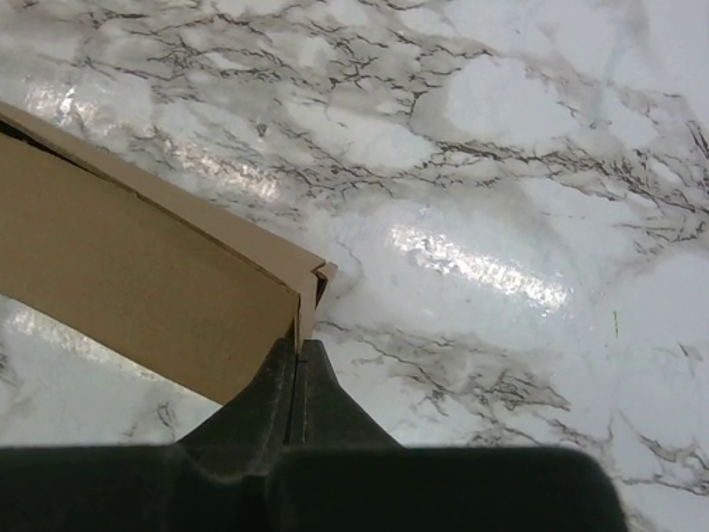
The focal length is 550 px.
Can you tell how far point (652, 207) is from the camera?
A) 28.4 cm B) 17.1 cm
A)
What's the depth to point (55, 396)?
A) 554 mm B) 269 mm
B)
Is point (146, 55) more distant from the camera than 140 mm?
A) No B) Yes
B)
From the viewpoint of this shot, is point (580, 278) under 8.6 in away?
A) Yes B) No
B)
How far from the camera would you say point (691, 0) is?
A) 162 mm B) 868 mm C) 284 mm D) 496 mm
C)
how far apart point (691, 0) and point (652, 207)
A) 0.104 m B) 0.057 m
A)
